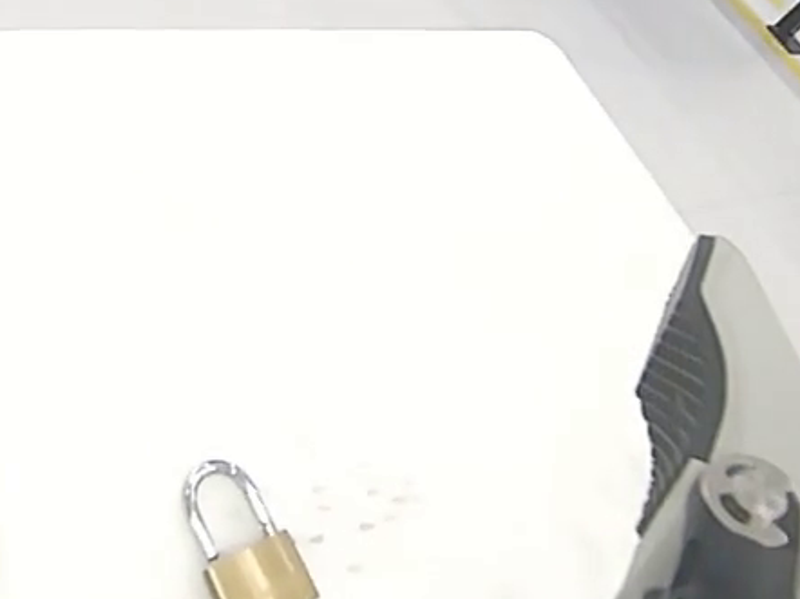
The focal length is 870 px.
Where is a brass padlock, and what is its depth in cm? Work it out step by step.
Pixel: (257, 583)
Edges: (208, 583), (296, 547)
Apparent span = √((296 − 208)² + (583 − 547)²) = 95 px
Real span ≈ 4.3 cm
Depth = focal length × real span / apparent span = 870 × 4.3 / 95 = 39.4 cm
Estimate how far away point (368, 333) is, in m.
0.493
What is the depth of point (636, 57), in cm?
242.6
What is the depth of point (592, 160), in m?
0.709
